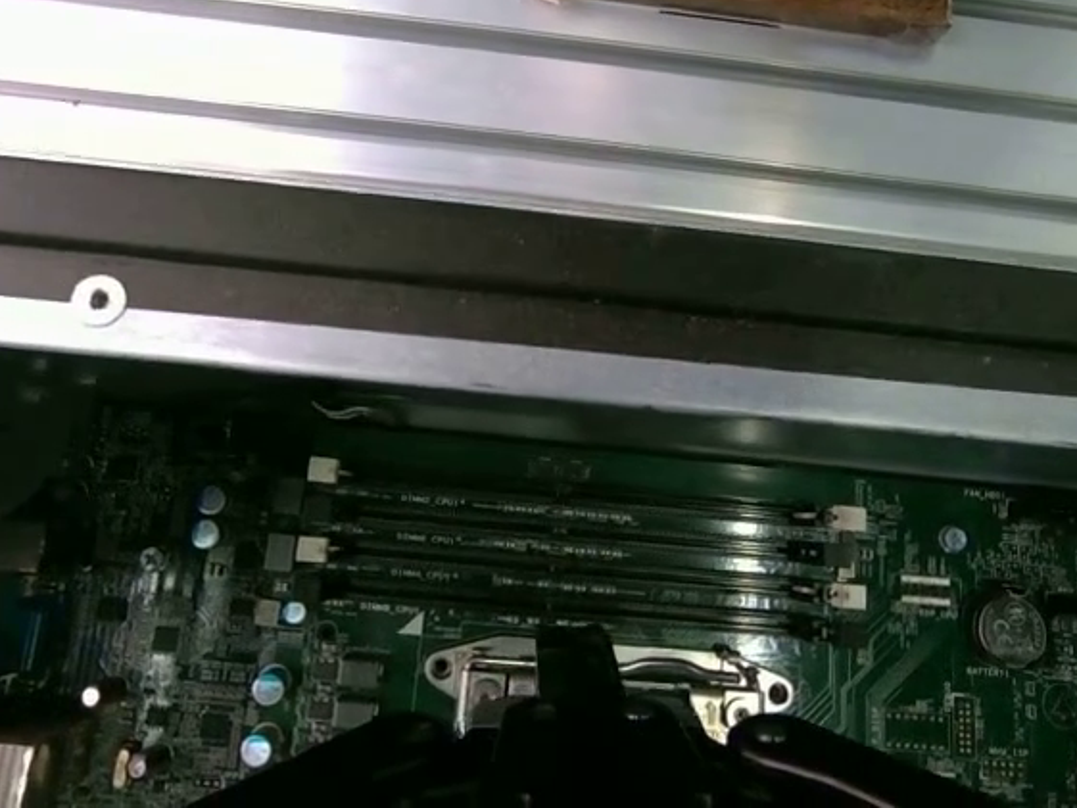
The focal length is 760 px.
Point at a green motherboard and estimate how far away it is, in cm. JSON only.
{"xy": [267, 597], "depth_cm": 20.7}
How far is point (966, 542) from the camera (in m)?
0.224
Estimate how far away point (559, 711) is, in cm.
10.9
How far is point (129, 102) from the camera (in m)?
0.261
